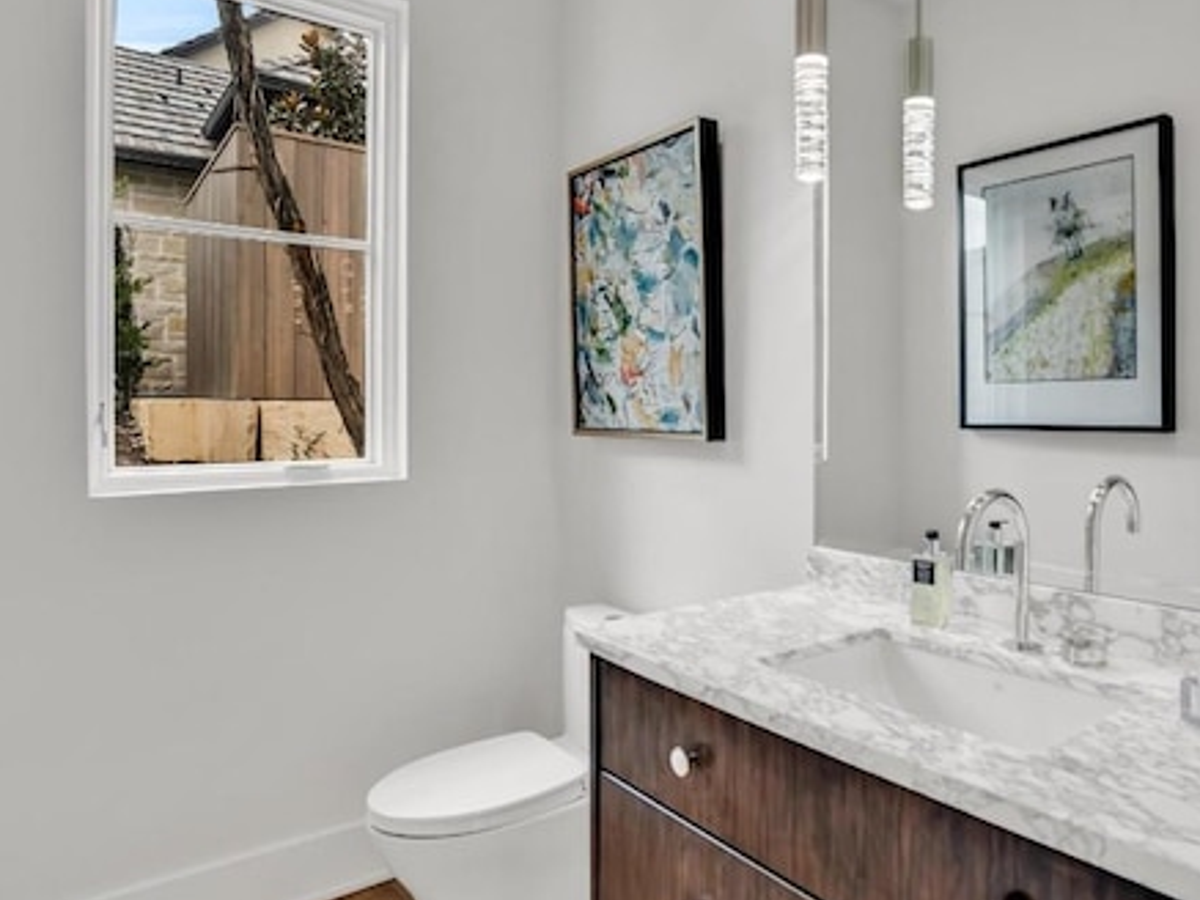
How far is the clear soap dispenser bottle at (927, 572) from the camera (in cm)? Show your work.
Endpoints: (933, 530), (928, 627)
Actual size ≈ 16.3 cm
Size in pixels = sqrt((933 - 928)^2 + (627 - 530)^2) = 97 px
Focal length ≈ 930 px
Depth = focal length * actual size / size in pixels = 930 * 16.3 / 97 = 156.3 cm
